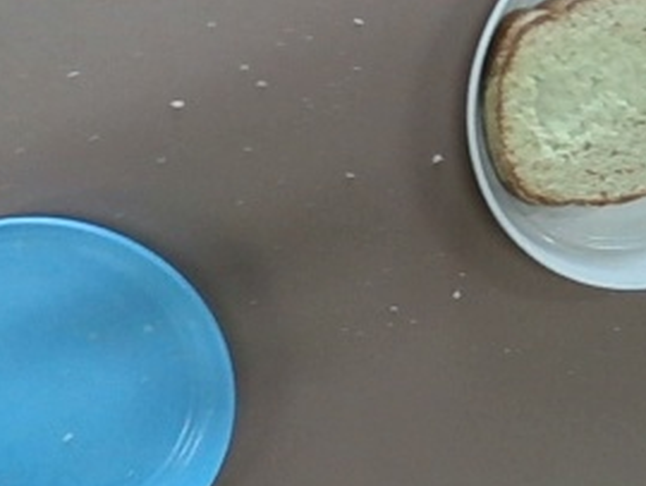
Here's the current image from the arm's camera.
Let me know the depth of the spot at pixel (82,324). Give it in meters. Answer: 0.465 meters
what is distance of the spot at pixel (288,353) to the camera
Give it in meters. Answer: 0.498 meters
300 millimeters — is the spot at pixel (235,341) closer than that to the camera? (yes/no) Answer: no
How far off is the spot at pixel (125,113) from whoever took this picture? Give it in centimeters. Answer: 44.7 centimeters
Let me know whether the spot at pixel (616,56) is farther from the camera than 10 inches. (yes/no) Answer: yes
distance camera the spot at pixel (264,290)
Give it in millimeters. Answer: 486 millimeters
